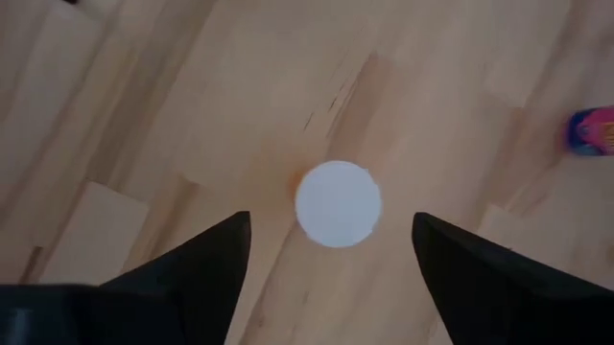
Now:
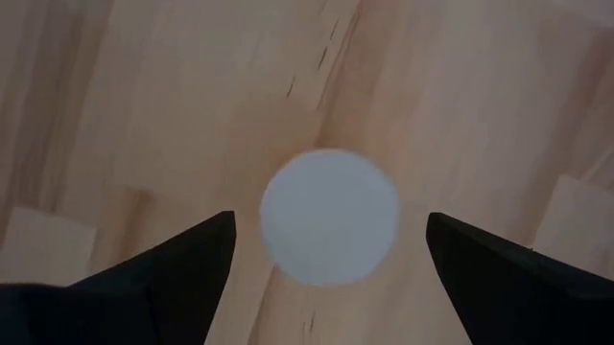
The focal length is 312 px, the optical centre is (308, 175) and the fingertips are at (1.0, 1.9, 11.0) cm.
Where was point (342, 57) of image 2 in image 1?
[346, 104]
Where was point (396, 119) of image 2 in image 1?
[382, 149]
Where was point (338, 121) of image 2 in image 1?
[341, 146]
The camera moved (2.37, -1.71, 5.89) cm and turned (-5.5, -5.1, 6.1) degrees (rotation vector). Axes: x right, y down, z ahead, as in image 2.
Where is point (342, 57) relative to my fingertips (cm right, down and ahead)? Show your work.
Same point in image 1: (346, 104)
Lens distortion: small
Without the rotation = (346, 104) rotated by (5.5, 5.1, -6.1) degrees = (366, 65)
Parallax in x = 366 - 342 = 24 px
Pixels from centre = 366 - 308 = 58 px
Depth = (focal length × move right - pixels from centre × move ahead) / parallax = (312 × 2.37 - 58 × 5.89) / 24 = (739.44 - 341.62) / 24 = 397.82 / 24 = 16.6 cm
Right of the camera = (x - centre x) × depth / focal length = (342 - 308) × 16.6 / 312 = 1.8 cm
Down from the camera = (y - centre y) × depth / focal length = (57 - 175) × 16.6 / 312 = -6.3 cm
From the fingertips = (right, down, depth) - fingertips = (1.8, -6.3, 16.6) - (1.0, 1.9, 11.0) = (0.8, -8.2, 5.6) cm
Would the fingertips close on that exact spot? no
